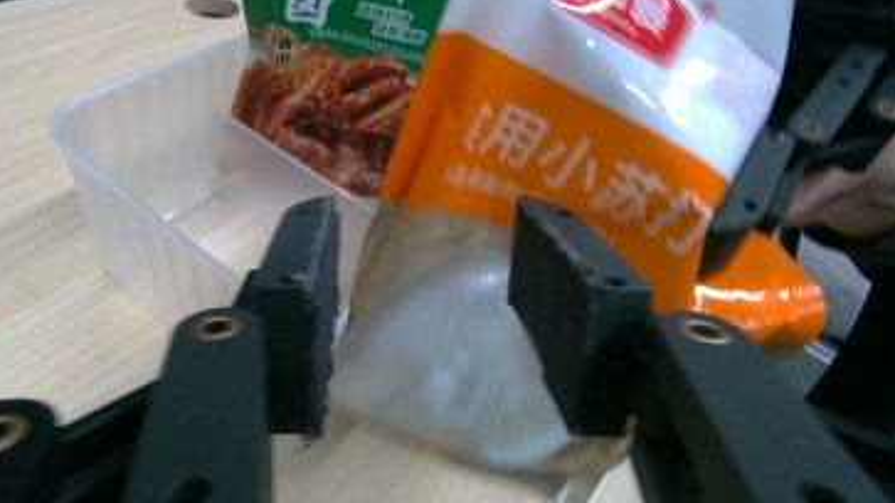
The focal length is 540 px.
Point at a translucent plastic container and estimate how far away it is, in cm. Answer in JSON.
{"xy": [188, 188], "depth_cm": 31.2}
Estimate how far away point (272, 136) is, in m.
0.305
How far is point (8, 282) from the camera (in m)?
0.258
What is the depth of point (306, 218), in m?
0.097
